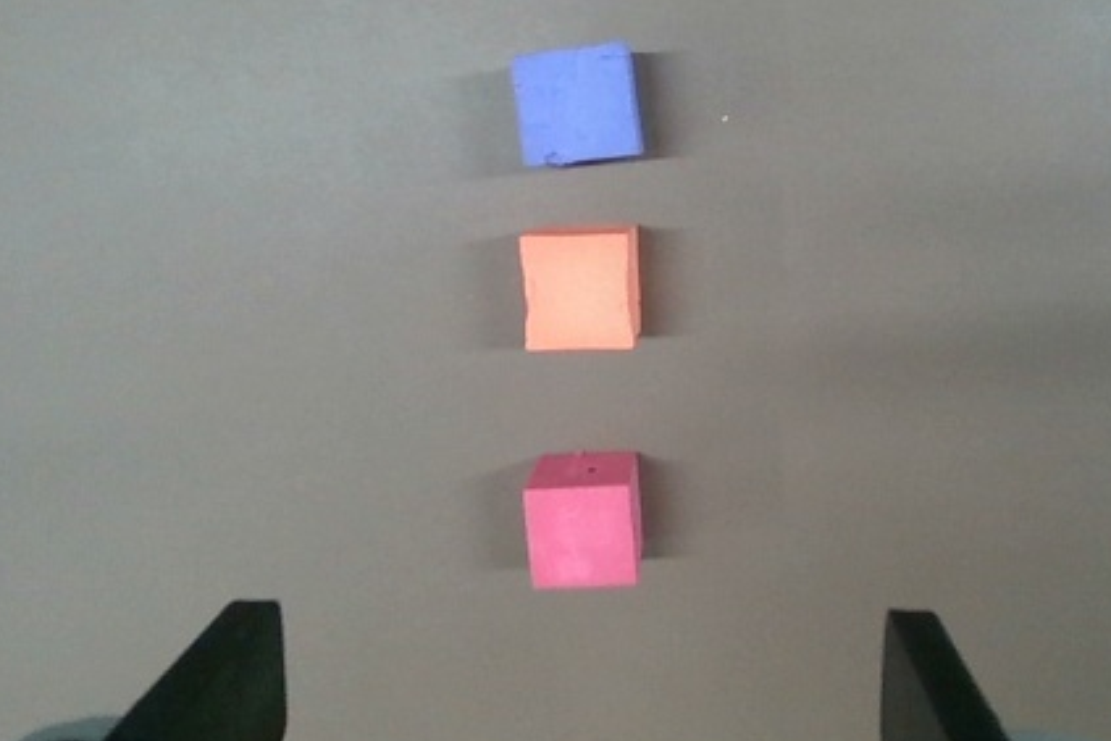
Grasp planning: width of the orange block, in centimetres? 6.4
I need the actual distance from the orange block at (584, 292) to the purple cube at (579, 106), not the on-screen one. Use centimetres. 9.9
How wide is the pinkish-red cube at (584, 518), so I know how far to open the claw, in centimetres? 6.5
